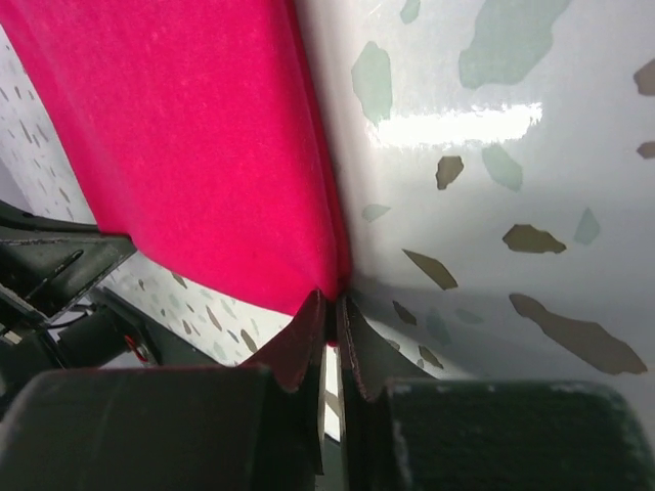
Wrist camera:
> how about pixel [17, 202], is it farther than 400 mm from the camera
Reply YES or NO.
YES
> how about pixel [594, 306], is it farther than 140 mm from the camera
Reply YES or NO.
NO
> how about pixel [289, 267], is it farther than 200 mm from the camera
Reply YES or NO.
NO
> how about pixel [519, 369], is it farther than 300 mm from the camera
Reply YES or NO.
NO
